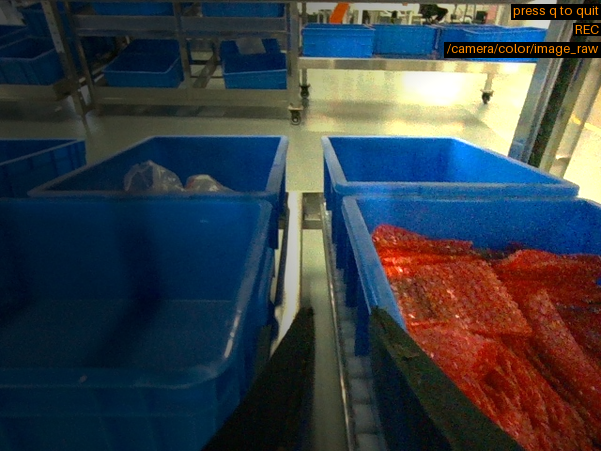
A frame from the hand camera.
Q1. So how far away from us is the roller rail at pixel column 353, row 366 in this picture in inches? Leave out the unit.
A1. 18.5

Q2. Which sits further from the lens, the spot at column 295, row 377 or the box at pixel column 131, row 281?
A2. box at pixel column 131, row 281

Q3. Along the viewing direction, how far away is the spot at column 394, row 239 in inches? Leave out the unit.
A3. 19.6

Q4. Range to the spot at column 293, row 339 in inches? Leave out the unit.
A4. 3.4

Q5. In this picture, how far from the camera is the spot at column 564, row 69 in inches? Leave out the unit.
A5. 27.5

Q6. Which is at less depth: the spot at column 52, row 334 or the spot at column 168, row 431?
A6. spot at column 168, row 431

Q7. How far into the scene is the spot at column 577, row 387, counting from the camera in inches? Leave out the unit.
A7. 13.1

